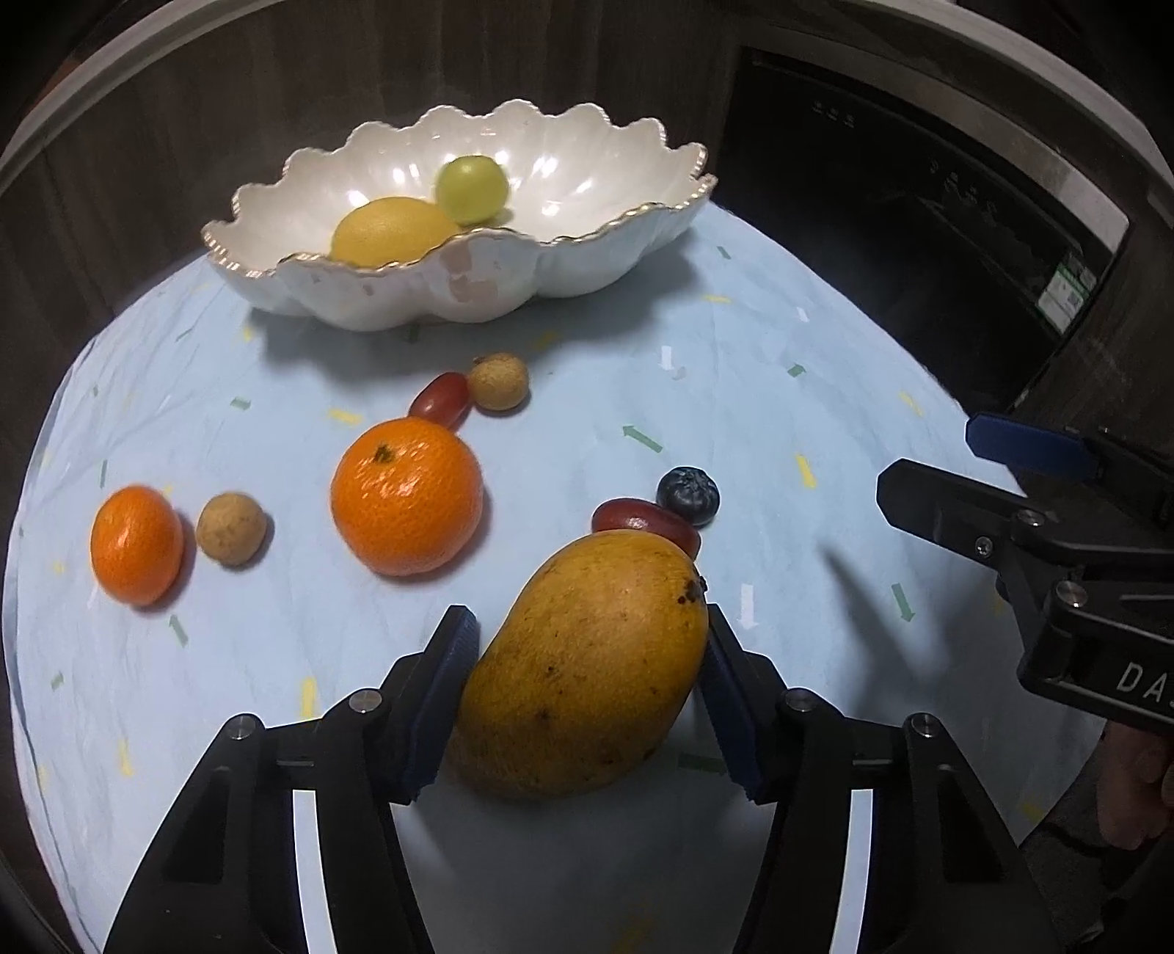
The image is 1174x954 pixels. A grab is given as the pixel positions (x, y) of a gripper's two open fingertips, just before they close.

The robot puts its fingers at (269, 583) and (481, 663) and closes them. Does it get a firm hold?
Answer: No

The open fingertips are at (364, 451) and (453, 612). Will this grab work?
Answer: Yes

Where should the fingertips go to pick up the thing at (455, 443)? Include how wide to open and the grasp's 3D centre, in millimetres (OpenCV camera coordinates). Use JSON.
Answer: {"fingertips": [[322, 567], [511, 465]], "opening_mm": 69, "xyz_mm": [-51, 5, 132]}

